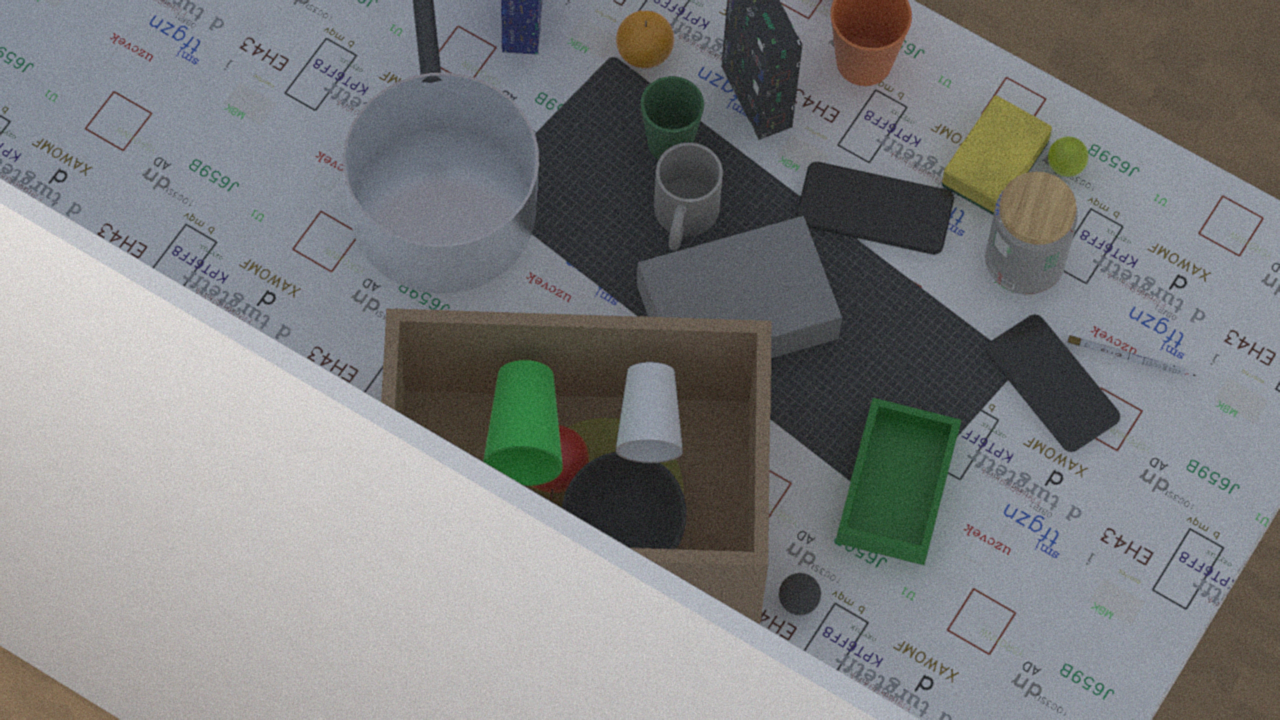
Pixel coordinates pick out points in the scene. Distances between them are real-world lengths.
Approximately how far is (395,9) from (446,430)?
1.626ft

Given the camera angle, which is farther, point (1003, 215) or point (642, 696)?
point (1003, 215)

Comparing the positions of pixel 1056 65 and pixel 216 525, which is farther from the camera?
pixel 1056 65

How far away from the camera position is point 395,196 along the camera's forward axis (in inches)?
168.15

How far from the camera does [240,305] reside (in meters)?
4.219

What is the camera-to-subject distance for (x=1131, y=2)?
5.370m

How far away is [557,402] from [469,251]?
0.180 m

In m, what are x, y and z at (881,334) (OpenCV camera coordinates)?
(0.249, -0.026, 4.222)

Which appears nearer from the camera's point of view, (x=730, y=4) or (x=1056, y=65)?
(x=730, y=4)

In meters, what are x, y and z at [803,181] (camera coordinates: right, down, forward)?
(0.172, -0.187, 4.294)

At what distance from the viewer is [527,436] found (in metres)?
3.997

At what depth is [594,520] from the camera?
410.1 cm

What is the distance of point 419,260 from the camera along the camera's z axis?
4160mm

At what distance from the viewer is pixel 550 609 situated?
3700mm

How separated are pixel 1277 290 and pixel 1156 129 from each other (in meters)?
1.062

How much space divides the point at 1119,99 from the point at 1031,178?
3.883 feet

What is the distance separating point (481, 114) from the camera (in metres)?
4.262

